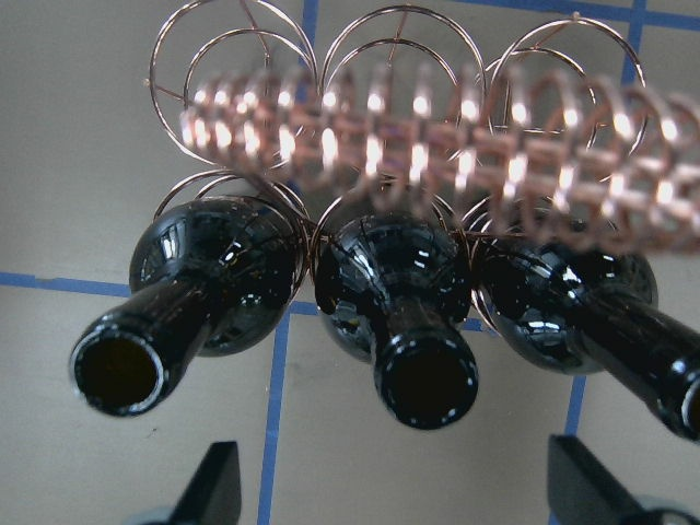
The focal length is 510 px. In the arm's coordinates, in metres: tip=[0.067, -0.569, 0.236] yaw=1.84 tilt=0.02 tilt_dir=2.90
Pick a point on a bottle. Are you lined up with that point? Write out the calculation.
Bottle: pixel (217, 265)
Spot straight below the gripper: (365, 316)
Gap right in the picture ≈ -0.062 m
Gap up in the picture ≈ 0.057 m
Picture right, in the arm's axes = (cos(yaw), sin(yaw)) = (cos(1.84), sin(1.84)) = (-0.266, 0.964)
Picture up, in the arm's axes = (-sin(yaw), cos(yaw)) = (-0.964, -0.266)
Move = gap right · picture right + gap up · picture up = -0.062 · (-0.266, 0.964) + 0.057 · (-0.964, -0.266) = (-0.038, -0.075) m
New position = tip + move = (0.067, -0.569) + (-0.038, -0.075) = (0.029, -0.644) m
Distance to move = √((-0.038)² + (-0.075)²) = 0.084 m
Lined up (within 0.02 m)? 0.084 ≥ 0.02, so no
